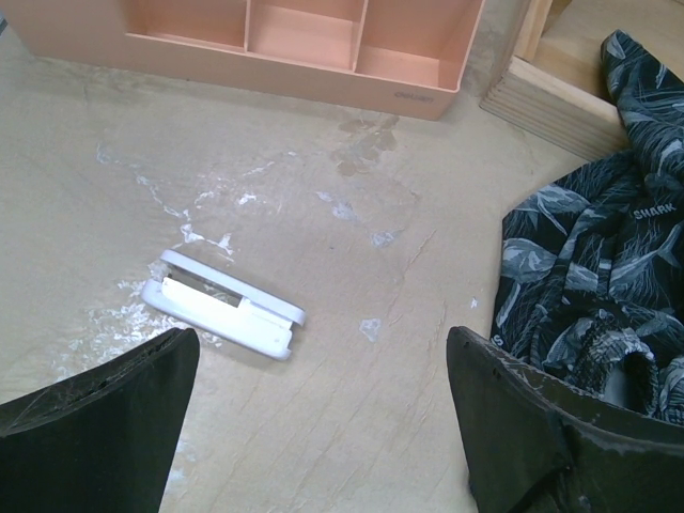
Prompt: Determine whether pixel (261, 428) is positioned farther from the camera than pixel (5, 455). Reply YES or NO.
Response: YES.

Prompt: What is the distance between pixel (109, 217) and pixel (611, 131), measured point to point?
Response: 392 mm.

Prompt: Please give distance of pixel (261, 428) from pixel (5, 455).
Response: 261 mm.

Prompt: Please report how much more distance separates the camera from pixel (611, 131) than from pixel (184, 265).
Response: 67 mm.

Prompt: Distance of pixel (184, 265) relative to pixel (284, 248)?
Response: 75 mm.

Prompt: Give me the range from the camera to pixel (109, 217).
Response: 326 mm.

Prompt: Where along the depth axis is pixel (234, 213), counting from the camera?
Response: 342 mm.

